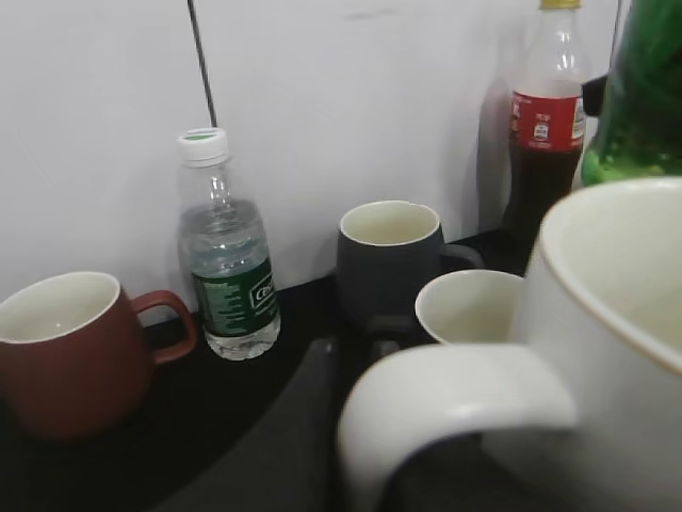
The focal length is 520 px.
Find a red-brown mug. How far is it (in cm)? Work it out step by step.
Pixel: (59, 352)
Opposite edges: (99, 272), (99, 432)
Apparent span = 432 − 272 = 160 px
Real span ≈ 10.4 cm
Depth = focal length × real span ÷ apparent span = 520 × 10.4 ÷ 160 = 33.8 cm
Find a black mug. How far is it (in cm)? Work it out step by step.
Pixel: (389, 261)
Opposite edges: (339, 299), (439, 220)
Apparent span = √((439 − 339)² + (299 − 220)²) = 127 px
Real span ≈ 10.1 cm
Depth = focal length × real span ÷ apparent span = 520 × 10.1 ÷ 127 = 41.4 cm
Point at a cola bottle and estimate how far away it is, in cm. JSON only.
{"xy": [542, 128], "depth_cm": 44.6}
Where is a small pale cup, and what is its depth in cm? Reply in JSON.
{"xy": [469, 303], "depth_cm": 33.3}
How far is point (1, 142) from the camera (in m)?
0.352
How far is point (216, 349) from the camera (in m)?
0.394
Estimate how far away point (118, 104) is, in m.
0.370
